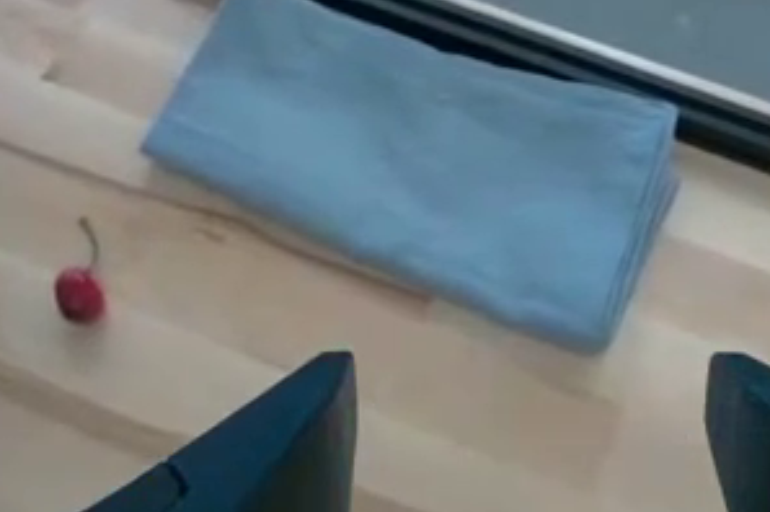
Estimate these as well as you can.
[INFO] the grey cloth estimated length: 239 mm.
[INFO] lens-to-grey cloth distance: 408 mm.
